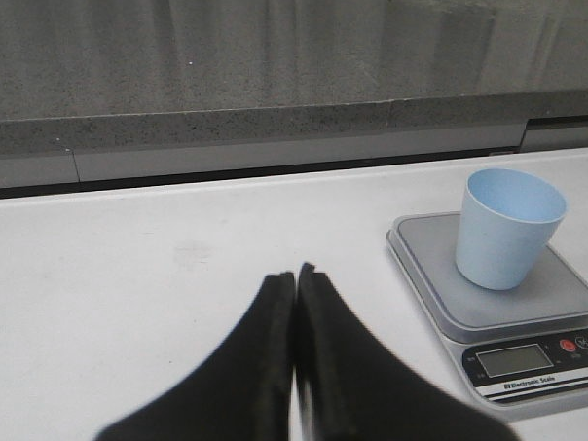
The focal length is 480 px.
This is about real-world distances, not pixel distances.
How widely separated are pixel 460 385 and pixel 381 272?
0.131 m

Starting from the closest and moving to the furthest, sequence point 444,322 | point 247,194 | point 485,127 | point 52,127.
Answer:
1. point 444,322
2. point 52,127
3. point 247,194
4. point 485,127

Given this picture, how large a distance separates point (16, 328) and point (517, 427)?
15.55 inches

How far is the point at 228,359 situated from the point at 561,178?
661mm

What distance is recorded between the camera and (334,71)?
0.647 meters

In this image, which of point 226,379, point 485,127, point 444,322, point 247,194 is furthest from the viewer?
point 485,127

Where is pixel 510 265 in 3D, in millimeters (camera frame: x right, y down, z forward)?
(171, 35, 382)

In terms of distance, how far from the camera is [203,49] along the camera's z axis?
70.5cm

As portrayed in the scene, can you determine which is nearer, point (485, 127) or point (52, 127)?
point (52, 127)

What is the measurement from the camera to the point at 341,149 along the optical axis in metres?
0.618

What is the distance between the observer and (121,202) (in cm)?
54.9

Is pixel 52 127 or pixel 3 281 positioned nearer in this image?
pixel 3 281

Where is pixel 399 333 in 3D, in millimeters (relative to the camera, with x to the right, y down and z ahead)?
(90, 96, 413)

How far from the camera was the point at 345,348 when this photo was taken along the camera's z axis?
0.265ft

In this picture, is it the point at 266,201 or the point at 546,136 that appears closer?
the point at 266,201

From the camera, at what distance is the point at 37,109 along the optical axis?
51.5cm

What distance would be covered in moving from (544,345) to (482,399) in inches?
3.10

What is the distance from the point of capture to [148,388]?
363 mm

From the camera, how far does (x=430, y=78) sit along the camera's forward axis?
2.078 ft

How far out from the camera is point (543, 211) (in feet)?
1.277

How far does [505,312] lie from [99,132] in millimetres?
436

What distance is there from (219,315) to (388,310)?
150 millimetres

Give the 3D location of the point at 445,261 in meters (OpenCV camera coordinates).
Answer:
(0.137, 0.037, 0.435)
